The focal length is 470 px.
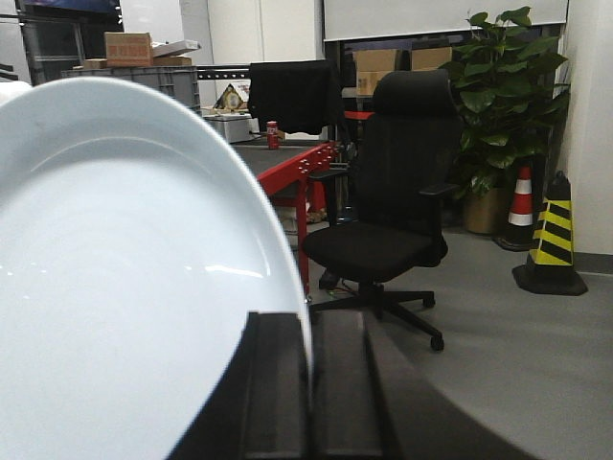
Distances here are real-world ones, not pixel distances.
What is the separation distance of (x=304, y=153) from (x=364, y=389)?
212.8cm

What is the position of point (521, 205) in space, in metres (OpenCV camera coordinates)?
(1.239, -0.050, 2.771)

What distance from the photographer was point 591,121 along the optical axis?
233.8 cm

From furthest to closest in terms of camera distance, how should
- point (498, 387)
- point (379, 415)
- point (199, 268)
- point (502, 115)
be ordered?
point (502, 115) > point (498, 387) > point (199, 268) > point (379, 415)

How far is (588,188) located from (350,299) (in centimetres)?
134.6

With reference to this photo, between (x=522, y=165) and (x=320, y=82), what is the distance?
1.295 metres

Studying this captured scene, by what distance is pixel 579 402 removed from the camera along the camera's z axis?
1645 millimetres

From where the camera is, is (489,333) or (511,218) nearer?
(489,333)

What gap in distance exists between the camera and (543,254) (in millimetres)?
2369

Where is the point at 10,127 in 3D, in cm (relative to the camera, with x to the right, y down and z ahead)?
(-11.0, -3.2, 17.6)

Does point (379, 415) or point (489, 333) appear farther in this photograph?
point (489, 333)

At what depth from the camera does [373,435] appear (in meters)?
0.080

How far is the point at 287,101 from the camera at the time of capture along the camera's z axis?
242.0cm

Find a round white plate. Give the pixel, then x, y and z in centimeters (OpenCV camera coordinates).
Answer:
(124, 277), at (-6.4, 2.2, 16.7)

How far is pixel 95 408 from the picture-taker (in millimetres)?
164

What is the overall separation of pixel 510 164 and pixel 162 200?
9.057 ft

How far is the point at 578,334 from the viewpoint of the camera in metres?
2.013

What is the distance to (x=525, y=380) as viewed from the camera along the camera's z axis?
1.763 meters
